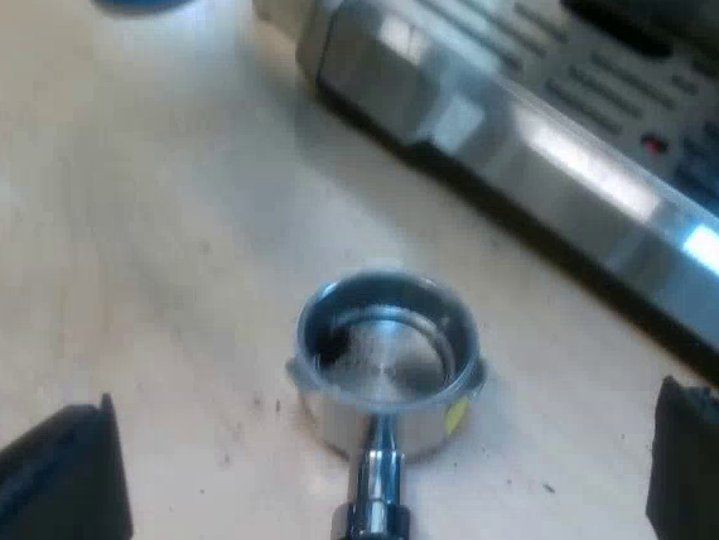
**Question:** Could you work out the distance between the point at (129, 476) and the metal holder near (382, 358), in millimetres?
**Answer:** It comes to 92 mm.

**Question:** Quick one: depth of the metal holder near (382, 358), in millimetres?
**Answer:** Depth: 271 mm.

**Question:** What's the 3D distance the point at (33, 42) to the point at (397, 231), in millimetres?
**Answer:** Around 206 mm, point to point.

**Question:** is the point at (429, 8) closer than 700 mm to the camera
**Answer:** Yes.

**Question:** Is the point at (116, 218) farther from the camera than the point at (395, 377)?
**Answer:** Yes.

**Question:** Which is the more distant of the point at (129, 476) and the point at (33, 42)?
**Answer:** The point at (33, 42) is the more distant one.

